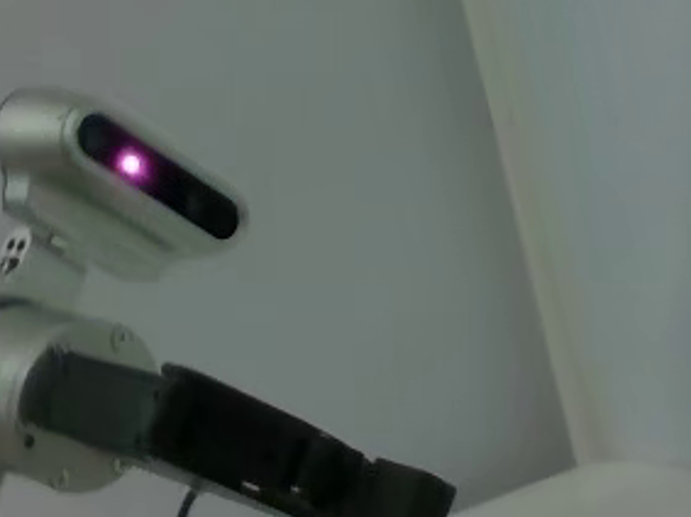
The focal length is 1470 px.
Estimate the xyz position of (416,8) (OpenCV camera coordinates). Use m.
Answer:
(0.041, -0.146, 0.861)

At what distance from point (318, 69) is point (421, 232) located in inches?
4.55

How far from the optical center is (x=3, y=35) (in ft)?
2.462

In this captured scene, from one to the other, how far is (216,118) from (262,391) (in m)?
0.154

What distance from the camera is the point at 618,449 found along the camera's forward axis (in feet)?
2.991

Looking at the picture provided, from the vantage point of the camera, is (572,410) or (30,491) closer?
(30,491)

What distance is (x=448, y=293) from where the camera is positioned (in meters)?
0.881

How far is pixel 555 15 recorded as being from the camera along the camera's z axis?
81.4 cm

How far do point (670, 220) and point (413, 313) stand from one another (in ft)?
0.538

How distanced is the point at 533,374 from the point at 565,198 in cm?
11.9

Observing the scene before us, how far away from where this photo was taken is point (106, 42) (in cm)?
77.5

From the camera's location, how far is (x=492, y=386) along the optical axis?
2.953 feet

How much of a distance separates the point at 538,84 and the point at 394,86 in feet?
0.273

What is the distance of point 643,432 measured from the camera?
2.902ft

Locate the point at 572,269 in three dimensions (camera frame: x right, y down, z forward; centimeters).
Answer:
(13.6, 0.7, 88.4)

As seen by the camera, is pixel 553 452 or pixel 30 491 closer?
pixel 30 491

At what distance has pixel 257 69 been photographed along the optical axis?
32.08 inches

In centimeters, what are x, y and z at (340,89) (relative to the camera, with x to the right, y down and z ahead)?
(-0.3, -9.7, 84.0)

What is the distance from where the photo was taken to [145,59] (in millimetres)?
784

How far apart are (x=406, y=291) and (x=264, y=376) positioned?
0.102 meters
